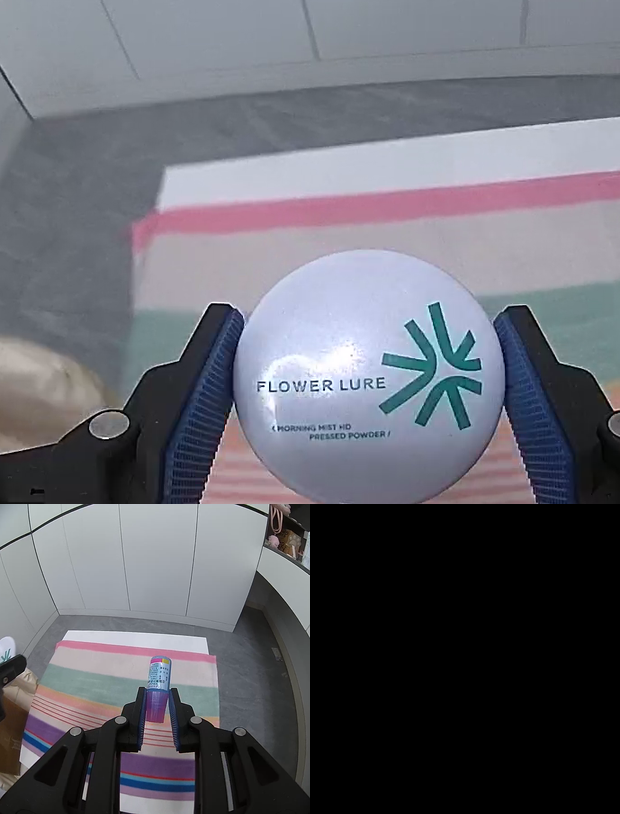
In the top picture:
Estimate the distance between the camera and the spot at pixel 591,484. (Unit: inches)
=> approximately 2.7in
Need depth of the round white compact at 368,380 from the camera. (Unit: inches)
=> approximately 4.2in
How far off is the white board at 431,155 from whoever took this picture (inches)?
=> approximately 19.9in
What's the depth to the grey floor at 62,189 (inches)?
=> approximately 49.8in
